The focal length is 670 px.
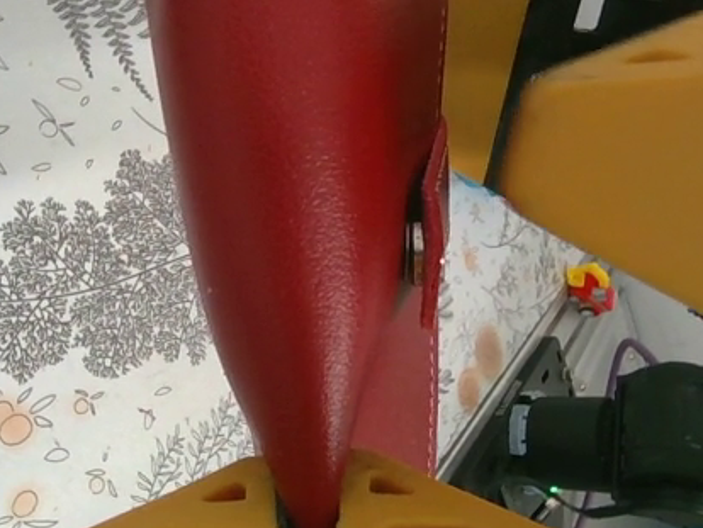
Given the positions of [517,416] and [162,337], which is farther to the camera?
[517,416]

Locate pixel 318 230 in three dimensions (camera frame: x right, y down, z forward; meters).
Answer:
(-0.004, -0.004, 0.069)

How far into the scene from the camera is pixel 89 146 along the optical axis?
0.805ft

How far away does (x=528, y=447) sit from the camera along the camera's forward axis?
45.7 centimetres

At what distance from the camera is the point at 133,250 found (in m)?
0.256

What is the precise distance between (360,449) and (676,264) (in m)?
0.044

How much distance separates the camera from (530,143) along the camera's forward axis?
0.075 metres

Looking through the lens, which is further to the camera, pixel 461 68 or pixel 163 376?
pixel 163 376

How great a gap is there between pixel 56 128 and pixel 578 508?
43.4 cm

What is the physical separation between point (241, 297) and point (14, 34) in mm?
208

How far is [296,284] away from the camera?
69 mm

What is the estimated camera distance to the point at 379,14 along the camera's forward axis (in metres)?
0.076

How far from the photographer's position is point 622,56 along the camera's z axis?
0.247ft

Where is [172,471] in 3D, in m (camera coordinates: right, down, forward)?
(-0.070, 0.081, 0.259)

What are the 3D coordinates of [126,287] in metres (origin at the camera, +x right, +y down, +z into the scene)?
(-0.087, 0.009, 0.251)

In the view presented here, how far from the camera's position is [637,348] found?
0.763m

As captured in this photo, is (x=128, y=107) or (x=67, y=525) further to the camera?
(x=128, y=107)

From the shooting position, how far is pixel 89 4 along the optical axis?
25.2cm

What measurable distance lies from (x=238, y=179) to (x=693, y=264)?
1.94 inches

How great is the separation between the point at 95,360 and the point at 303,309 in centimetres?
19.2

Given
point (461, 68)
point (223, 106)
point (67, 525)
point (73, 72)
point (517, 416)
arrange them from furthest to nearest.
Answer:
1. point (517, 416)
2. point (73, 72)
3. point (67, 525)
4. point (461, 68)
5. point (223, 106)

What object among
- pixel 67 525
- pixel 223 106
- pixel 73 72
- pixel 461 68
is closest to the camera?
pixel 223 106

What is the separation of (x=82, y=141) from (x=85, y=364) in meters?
0.083
